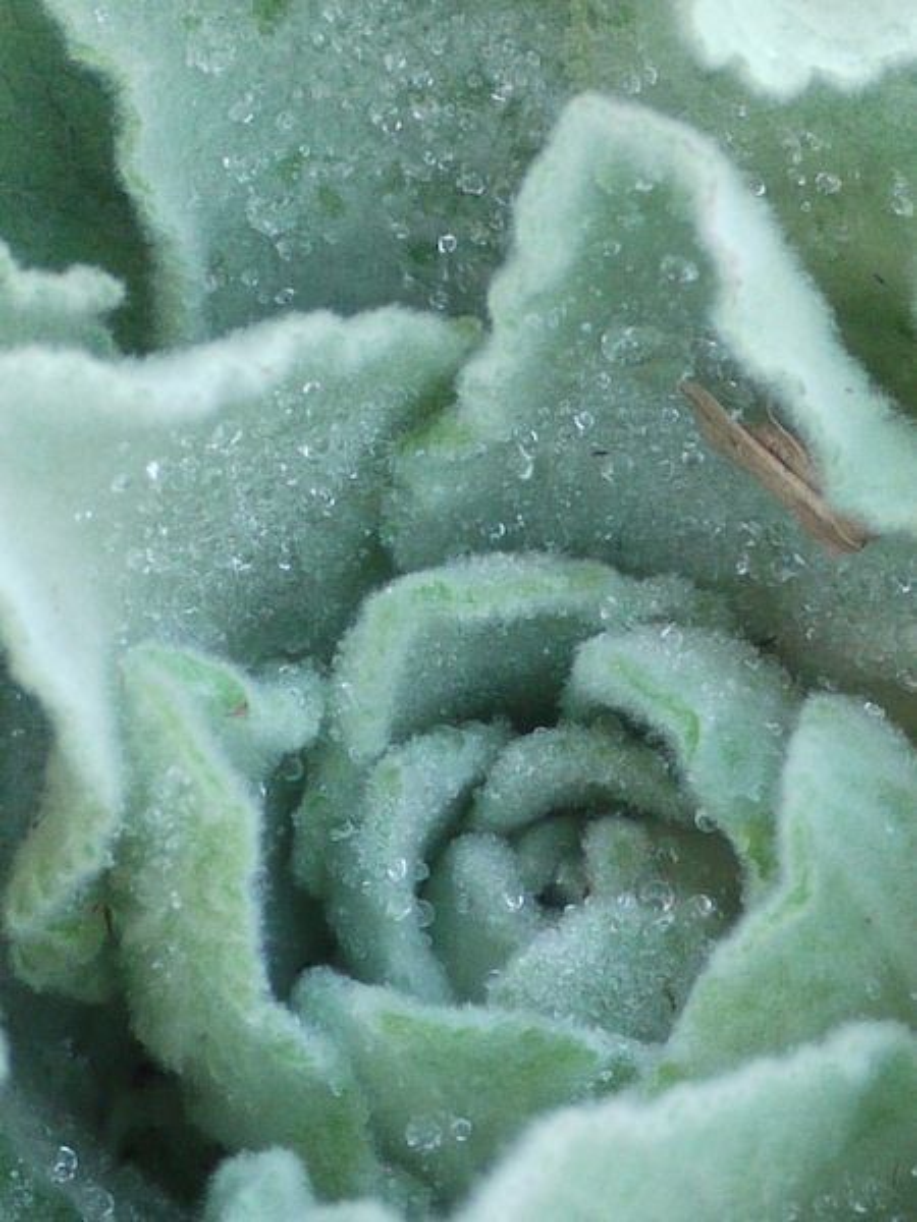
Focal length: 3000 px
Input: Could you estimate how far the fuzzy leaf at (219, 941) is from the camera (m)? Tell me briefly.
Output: Depth: 0.142 m.
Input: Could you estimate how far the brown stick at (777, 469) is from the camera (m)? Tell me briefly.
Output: Depth: 0.156 m.
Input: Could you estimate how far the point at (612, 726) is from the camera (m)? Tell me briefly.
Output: Depth: 0.158 m.
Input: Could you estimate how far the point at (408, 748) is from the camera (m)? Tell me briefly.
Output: Depth: 0.155 m.
